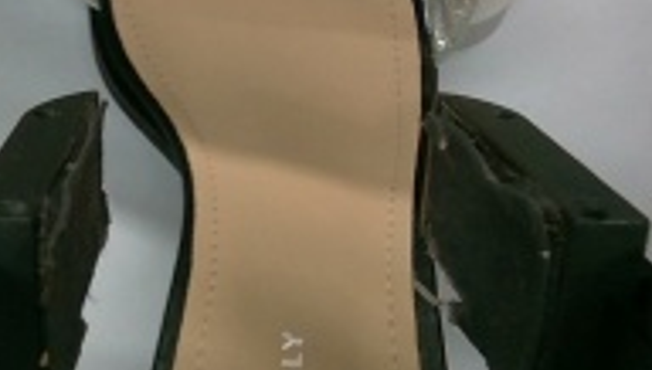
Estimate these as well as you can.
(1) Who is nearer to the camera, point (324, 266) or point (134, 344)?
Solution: point (324, 266)
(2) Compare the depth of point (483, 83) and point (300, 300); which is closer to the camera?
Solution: point (300, 300)
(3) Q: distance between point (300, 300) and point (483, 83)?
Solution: 9.7 cm
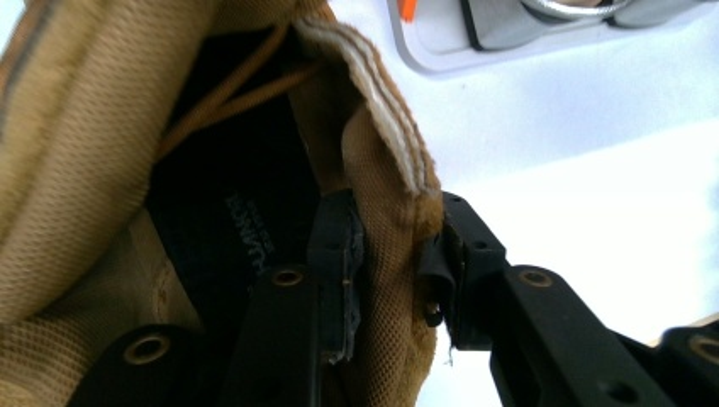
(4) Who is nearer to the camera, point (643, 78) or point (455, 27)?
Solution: point (455, 27)
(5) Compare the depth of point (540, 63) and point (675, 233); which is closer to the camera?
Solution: point (540, 63)
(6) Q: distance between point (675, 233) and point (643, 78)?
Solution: 12.6 cm
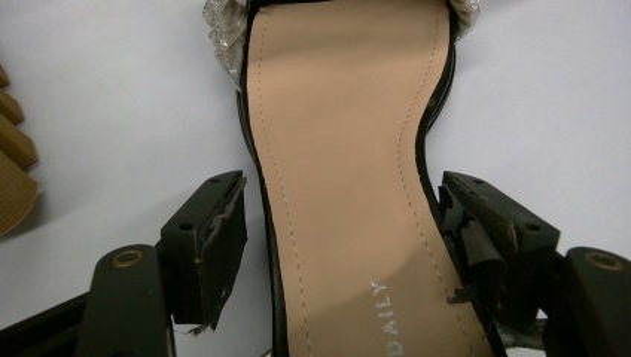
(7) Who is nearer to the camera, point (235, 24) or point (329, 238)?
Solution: point (329, 238)
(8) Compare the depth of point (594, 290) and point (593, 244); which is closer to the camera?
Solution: point (594, 290)
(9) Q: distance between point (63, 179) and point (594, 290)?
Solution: 15.9 cm
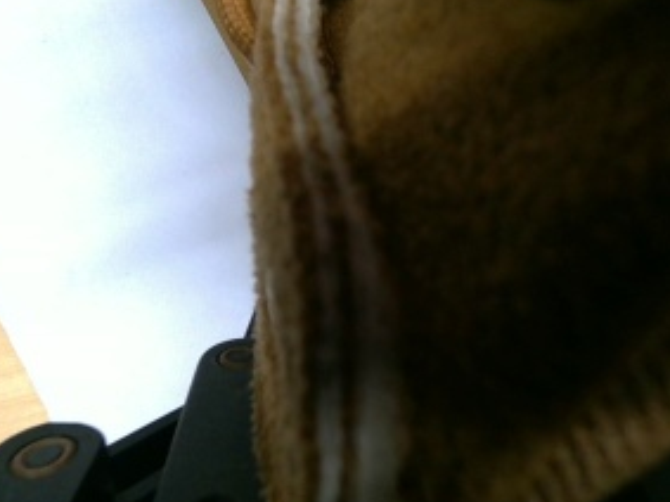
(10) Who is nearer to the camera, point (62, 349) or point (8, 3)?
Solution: point (8, 3)
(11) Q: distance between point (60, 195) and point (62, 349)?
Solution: 5.7 cm
